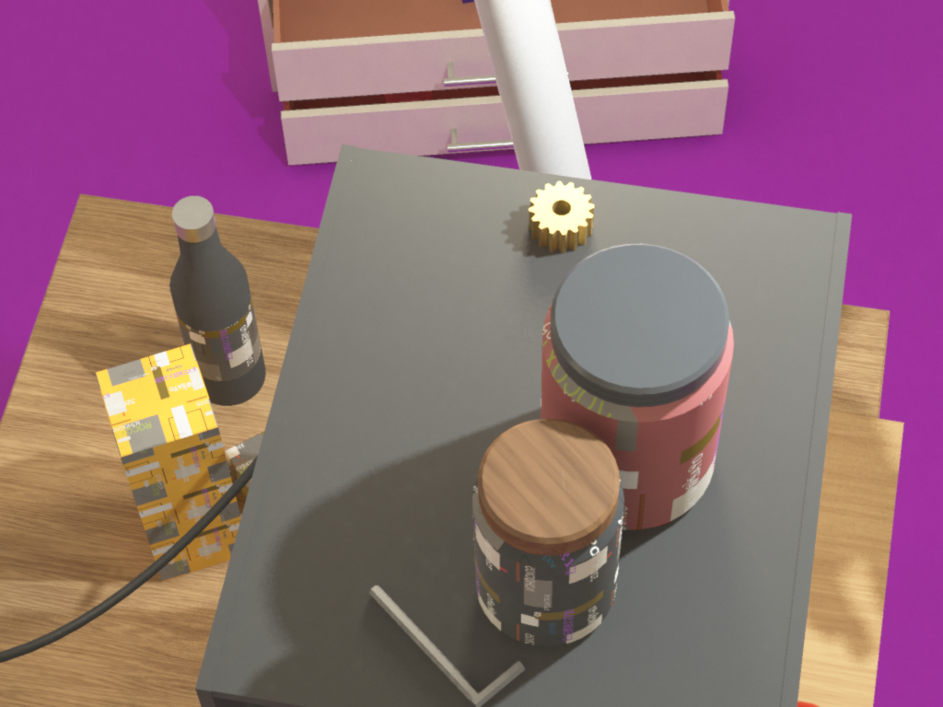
For this image, determine the depth of point <823, 550>. In cm, please.
164.7cm

depth check: point <547, 54> beyond the gear located at <561, 217>? (Y/N)
Y

Tell me the distance from the viewpoint to the jar located at <642, 371>. In cm, please.
90.2cm

